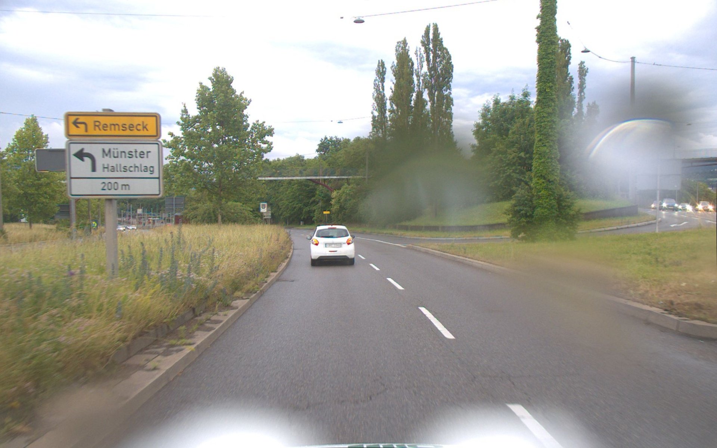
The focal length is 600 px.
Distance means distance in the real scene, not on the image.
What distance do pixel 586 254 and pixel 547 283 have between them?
6226mm

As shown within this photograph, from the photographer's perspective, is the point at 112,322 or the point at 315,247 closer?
the point at 112,322

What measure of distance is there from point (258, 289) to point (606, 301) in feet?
23.3

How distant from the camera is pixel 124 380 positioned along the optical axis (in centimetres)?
560

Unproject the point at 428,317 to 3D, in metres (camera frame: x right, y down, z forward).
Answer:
(1.05, 1.53, 9.95)

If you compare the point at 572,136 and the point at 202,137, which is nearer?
the point at 202,137

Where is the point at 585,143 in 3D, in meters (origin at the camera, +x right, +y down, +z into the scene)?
(18.91, -6.30, 51.56)

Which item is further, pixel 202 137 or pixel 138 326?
pixel 202 137

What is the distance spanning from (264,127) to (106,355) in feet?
114

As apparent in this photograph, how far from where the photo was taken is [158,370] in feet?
19.3

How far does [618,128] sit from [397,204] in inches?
1268

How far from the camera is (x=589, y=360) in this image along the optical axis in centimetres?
688

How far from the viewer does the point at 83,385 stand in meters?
4.99

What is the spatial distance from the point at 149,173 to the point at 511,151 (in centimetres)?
4541

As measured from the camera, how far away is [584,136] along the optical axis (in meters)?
51.9

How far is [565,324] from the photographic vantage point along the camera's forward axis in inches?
362

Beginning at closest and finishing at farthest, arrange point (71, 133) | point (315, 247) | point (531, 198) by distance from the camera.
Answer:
point (71, 133) < point (315, 247) < point (531, 198)

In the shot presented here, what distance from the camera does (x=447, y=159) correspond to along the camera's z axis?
78.4 meters

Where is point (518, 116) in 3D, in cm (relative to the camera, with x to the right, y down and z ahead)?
(1434, -923, 5620)

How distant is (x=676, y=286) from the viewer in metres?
11.9

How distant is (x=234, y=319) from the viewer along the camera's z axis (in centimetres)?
956

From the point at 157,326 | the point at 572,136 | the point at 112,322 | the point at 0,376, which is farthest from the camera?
the point at 572,136

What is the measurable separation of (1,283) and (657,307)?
9270 mm
